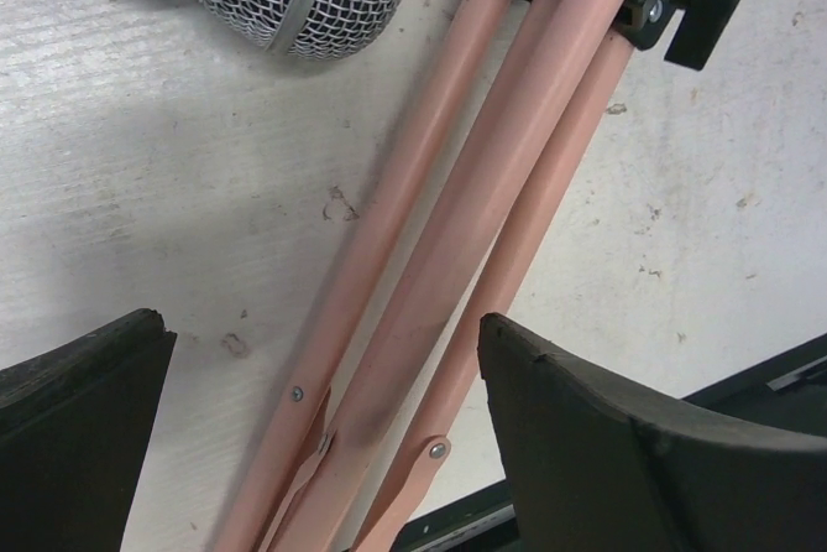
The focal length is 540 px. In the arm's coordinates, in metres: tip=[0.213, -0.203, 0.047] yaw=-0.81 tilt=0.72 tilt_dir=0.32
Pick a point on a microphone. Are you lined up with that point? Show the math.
Microphone: at (309, 6)
Spot straight below the gripper: (284, 283)
Offset right in the image ≈ -0.004 m
Offset up in the image ≈ 0.080 m
Image right, in the arm's axes = (cos(yaw), sin(yaw)) = (cos(-0.81), sin(-0.81)) = (0.689, -0.724)
Image up, in the arm's axes = (-sin(yaw), cos(yaw)) = (0.724, 0.689)
Move = offset right · image right + offset up · image up = -0.004 · (0.689, -0.724) + 0.080 · (0.724, 0.689) = (0.055, 0.058) m
Target = tip + move = (0.213, -0.203) + (0.055, 0.058) = (0.268, -0.145) m
Distance to move = √(0.055² + 0.058²) = 0.080 m
Lined up (within 0.02 m)? 0.080 ≥ 0.02, so no
